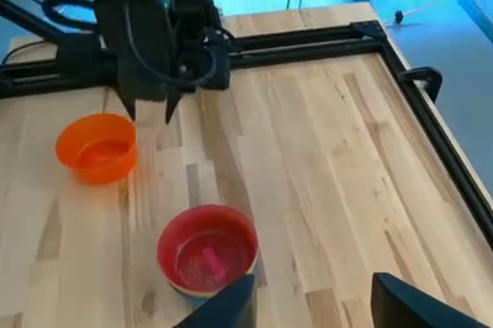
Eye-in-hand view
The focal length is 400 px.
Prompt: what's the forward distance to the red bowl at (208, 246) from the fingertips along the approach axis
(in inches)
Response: 14.8 inches

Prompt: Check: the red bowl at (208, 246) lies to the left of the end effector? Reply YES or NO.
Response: YES

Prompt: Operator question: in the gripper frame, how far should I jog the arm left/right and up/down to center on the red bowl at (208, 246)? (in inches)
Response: 4.1 inches left and 6.1 inches down

